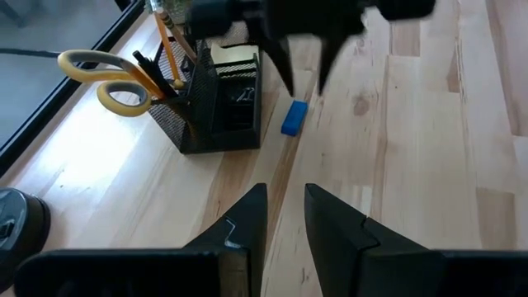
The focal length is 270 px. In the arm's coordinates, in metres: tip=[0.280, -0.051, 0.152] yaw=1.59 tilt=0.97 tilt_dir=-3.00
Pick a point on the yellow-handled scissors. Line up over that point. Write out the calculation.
Yellow-handled scissors: pixel (111, 82)
Spot straight below the gripper: (309, 274)
Offset right in the image ≈ -0.144 m
Offset up in the image ≈ 0.126 m
Image right, in the arm's axes = (cos(yaw), sin(yaw)) = (cos(1.59), sin(1.59)) = (-0.019, 1.000)
Image up, in the arm's axes = (-sin(yaw), cos(yaw)) = (-1.000, -0.019)
Move = offset right × image right + offset up × image up = -0.144 × (-0.019, 1.000) + 0.126 × (-1.000, -0.019) = (-0.123, -0.146) m
Target = tip + move = (0.280, -0.051) + (-0.123, -0.146) = (0.157, -0.197) m
Length of the move = √((-0.123)² + (-0.146)²) = 0.191 m
Lined up before the move (within 0.02 m)? 0.191 ≥ 0.02, so no
